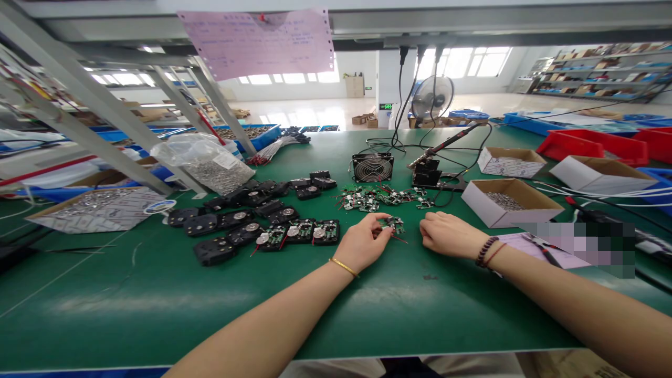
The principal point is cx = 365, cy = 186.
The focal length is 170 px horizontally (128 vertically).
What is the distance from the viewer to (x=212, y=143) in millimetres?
486

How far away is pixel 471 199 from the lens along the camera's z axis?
1.386 feet

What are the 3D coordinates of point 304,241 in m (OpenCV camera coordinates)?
(-0.125, 0.152, 0.349)

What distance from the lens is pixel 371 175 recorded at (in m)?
0.532

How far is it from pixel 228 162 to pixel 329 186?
0.313 m

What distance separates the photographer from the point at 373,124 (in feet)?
11.096

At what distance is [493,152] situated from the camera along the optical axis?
607 mm

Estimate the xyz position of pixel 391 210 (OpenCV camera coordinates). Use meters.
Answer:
(0.066, 0.084, 0.434)

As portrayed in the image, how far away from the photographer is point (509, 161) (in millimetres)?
525

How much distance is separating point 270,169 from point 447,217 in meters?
0.723

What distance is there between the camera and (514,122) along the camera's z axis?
1013 millimetres

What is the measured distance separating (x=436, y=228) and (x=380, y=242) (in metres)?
0.111

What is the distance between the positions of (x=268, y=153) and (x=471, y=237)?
0.813 m

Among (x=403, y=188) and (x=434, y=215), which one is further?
(x=403, y=188)

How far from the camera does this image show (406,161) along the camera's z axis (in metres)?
0.732

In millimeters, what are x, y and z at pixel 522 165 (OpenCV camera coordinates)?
(489, -83, 525)

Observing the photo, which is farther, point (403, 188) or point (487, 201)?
point (403, 188)

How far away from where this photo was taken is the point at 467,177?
0.601 m

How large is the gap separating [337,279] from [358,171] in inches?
14.65

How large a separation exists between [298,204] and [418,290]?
14.95 inches
